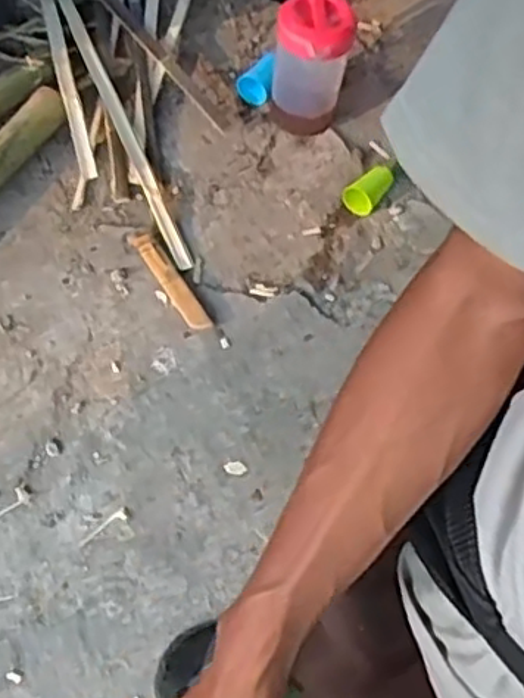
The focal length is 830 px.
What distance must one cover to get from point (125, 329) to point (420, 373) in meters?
1.26

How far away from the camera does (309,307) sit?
1691mm

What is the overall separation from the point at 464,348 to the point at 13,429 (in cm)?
124.3

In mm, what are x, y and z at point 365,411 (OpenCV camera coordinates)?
(54, 33, 441)

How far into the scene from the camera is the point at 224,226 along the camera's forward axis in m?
1.80

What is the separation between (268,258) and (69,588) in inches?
31.20

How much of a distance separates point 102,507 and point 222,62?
44.84 inches

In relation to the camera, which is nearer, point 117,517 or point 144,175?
point 117,517

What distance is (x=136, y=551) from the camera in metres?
1.43

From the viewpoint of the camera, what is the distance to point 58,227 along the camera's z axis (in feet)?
5.77

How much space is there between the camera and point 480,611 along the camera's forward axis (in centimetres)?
44.5

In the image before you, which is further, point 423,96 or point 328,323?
point 328,323

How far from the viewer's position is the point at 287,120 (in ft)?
6.40

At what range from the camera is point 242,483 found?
149.8 centimetres

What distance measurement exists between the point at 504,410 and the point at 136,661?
3.477 feet

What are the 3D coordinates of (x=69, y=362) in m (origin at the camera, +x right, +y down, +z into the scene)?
(-0.379, 0.028, 1.596)

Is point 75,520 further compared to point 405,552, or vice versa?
point 75,520

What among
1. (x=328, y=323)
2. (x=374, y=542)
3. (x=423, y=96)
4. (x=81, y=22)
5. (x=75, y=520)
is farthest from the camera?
(x=81, y=22)

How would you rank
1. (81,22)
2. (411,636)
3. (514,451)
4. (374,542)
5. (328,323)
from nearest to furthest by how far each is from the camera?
(514,451)
(374,542)
(411,636)
(328,323)
(81,22)

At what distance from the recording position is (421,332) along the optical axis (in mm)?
429

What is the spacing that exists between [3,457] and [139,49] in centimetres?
105.7

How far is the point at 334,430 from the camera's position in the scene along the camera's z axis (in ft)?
1.48

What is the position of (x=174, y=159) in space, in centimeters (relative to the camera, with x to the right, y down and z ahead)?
(-20.1, -42.6, 185.2)
